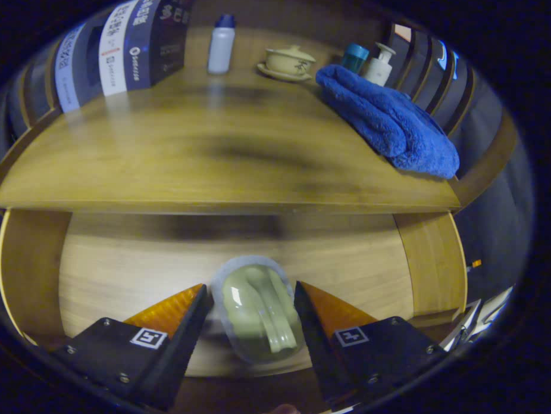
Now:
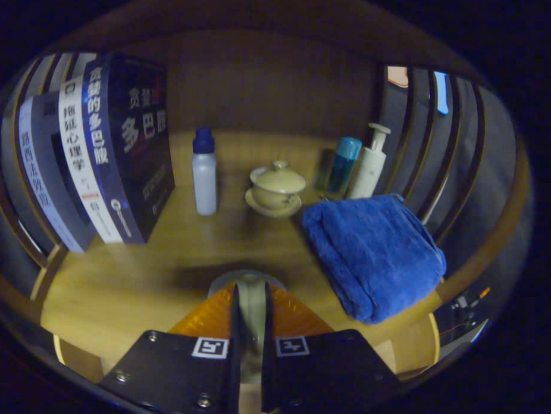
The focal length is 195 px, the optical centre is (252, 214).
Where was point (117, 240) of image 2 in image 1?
[120, 90]
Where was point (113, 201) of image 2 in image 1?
[134, 48]
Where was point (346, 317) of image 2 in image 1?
[371, 150]
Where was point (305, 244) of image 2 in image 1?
[318, 101]
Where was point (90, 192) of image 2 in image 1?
[112, 48]
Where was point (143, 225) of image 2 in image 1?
[153, 73]
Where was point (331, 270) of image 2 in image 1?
[349, 108]
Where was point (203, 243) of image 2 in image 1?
[212, 87]
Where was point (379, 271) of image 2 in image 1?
[398, 106]
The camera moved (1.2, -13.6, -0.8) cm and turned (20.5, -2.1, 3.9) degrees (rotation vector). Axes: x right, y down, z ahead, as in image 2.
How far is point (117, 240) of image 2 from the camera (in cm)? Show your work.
In image 1: (120, 90)
Lens distortion: too large to triangulate
Depth by eye ≈ 21.0 cm
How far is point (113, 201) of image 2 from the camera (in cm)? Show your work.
In image 1: (134, 48)
Lens distortion: too large to triangulate
Depth by eye ≈ 17.0 cm
